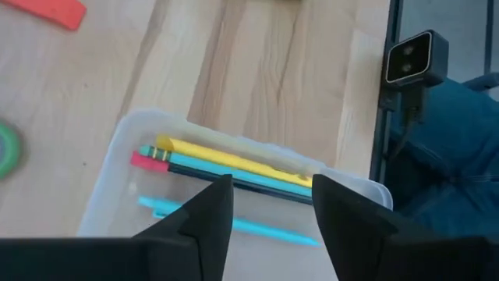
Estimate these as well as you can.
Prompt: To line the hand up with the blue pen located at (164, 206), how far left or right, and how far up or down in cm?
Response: left by 7 cm, down by 5 cm

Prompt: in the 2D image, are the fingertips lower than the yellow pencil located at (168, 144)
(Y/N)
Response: Y

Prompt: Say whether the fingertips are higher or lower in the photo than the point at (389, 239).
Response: higher

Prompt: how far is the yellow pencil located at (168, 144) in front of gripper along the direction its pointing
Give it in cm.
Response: 7 cm

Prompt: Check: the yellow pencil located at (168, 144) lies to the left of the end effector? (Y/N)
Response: Y

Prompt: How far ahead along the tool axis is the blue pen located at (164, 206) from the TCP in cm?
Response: 5 cm

